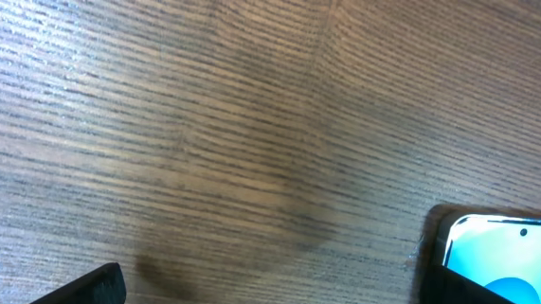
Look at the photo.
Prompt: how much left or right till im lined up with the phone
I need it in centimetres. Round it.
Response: 10 to the right

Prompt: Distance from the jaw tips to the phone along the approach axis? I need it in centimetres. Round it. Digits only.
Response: 3

